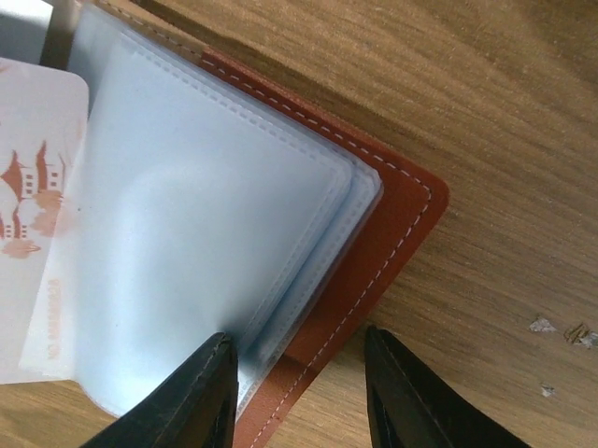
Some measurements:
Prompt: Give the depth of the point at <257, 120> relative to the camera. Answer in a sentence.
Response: From where the picture was taken, the point at <257, 120> is about 72mm away.

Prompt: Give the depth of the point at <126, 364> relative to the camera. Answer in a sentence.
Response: From where the picture was taken, the point at <126, 364> is about 97mm away.

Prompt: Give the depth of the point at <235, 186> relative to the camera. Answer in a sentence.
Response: From where the picture was taken, the point at <235, 186> is about 77mm away.

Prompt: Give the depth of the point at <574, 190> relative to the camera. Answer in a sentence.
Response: From where the picture was taken, the point at <574, 190> is about 77mm away.

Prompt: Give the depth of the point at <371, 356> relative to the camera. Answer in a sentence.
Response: From where the picture was taken, the point at <371, 356> is about 90mm away.

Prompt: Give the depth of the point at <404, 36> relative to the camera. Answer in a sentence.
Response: From where the picture was taken, the point at <404, 36> is about 72mm away.

